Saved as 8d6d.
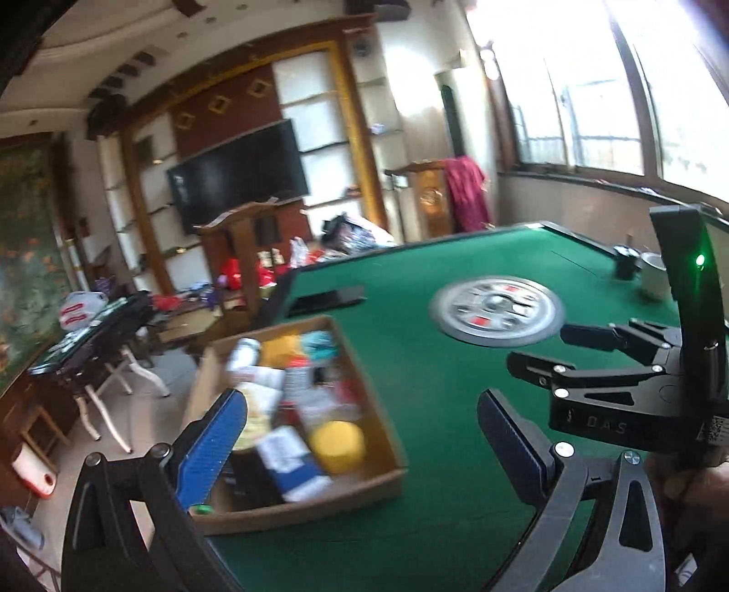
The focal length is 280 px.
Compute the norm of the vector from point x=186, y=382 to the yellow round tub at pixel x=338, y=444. Approximately 2005 mm
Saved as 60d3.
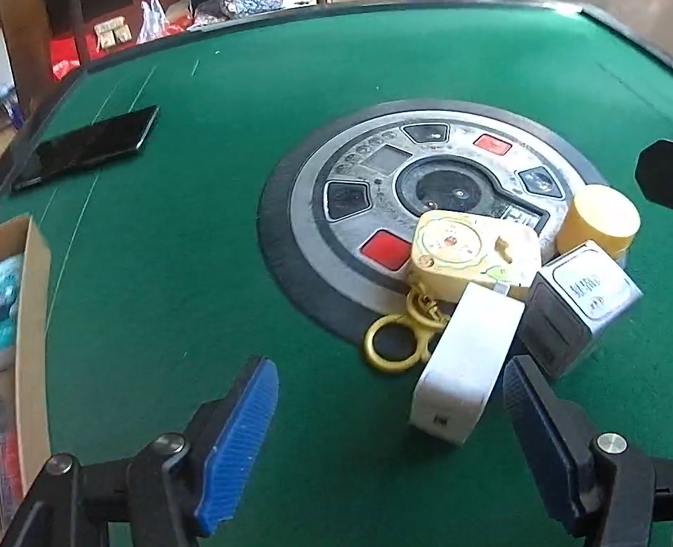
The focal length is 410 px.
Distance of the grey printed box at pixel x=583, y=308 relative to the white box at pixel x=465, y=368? Approximately 52 mm
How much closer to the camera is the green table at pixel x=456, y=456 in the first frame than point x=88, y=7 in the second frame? 1336 mm
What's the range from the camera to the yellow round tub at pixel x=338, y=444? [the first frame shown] Approximately 218 mm
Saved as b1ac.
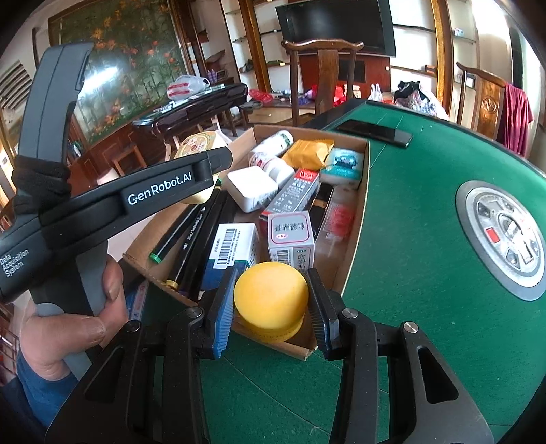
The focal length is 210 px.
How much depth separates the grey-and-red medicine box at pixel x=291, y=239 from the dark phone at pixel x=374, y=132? Approximately 209 mm
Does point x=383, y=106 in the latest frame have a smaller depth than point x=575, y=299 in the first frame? Nope
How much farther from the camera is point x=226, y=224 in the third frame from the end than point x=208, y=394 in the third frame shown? 727 mm
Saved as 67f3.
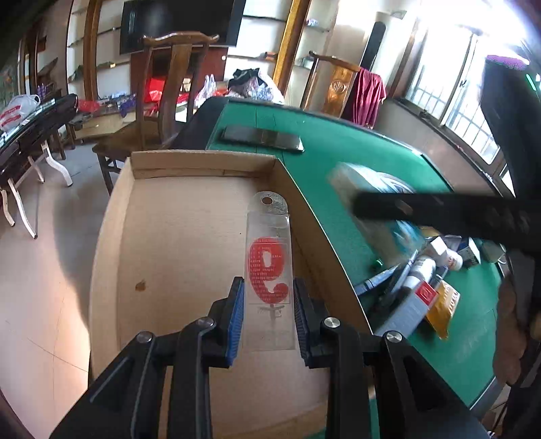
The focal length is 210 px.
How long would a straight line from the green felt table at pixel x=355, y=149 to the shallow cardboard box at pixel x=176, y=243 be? Approximately 475 mm
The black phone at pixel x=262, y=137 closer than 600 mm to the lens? Yep
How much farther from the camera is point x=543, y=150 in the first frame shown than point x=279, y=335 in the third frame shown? 1439 mm
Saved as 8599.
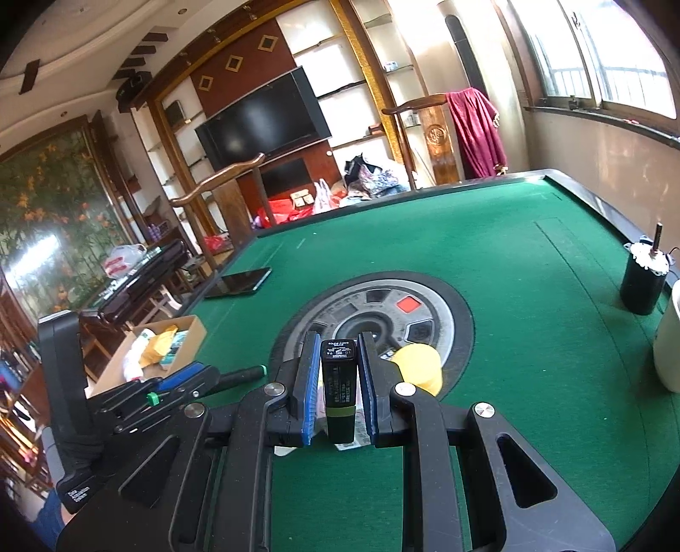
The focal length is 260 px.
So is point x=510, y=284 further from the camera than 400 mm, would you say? Nope
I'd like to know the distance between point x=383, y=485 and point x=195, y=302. Approximately 514 mm
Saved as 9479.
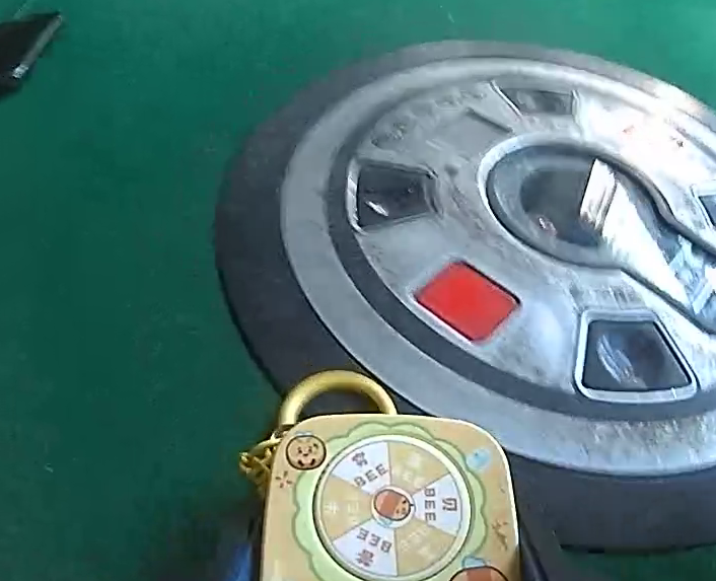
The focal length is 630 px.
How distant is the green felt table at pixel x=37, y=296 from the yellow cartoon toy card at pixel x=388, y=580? Approximately 136 mm
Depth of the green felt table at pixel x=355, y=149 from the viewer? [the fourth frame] Approximately 474 mm
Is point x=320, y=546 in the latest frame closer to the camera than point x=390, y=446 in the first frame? Yep
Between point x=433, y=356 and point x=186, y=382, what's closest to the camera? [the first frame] Point x=433, y=356
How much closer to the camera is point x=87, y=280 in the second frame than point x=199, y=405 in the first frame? 54 mm
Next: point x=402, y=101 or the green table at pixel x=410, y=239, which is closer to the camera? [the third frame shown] The green table at pixel x=410, y=239
